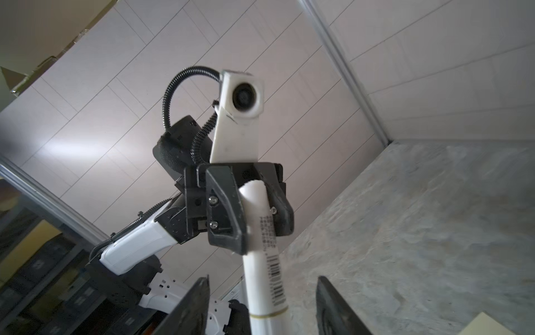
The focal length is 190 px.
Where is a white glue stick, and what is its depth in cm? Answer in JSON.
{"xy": [266, 298], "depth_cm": 11.0}
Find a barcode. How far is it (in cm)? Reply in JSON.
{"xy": [274, 264], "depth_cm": 11.7}
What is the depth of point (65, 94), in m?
0.591
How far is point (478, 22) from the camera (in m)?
0.370
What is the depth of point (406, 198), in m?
0.517
